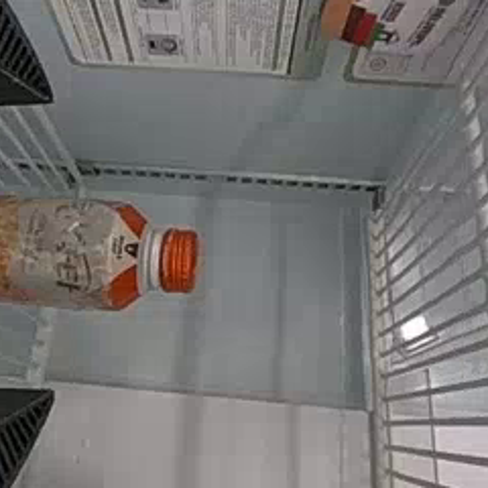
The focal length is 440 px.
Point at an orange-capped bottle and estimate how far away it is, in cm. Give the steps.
Location: (76, 253)
Edges: (78, 308), (81, 202)
Size in pixels = √((81 - 78)² + (308 - 202)²) = 106 px
Actual size ≈ 6.0 cm
Distance from the camera = focal length × actual size / size in pixels = 440 × 6.0 / 106 = 24.9 cm
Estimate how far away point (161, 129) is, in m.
0.35
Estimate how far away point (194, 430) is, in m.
0.35
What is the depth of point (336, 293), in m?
0.40
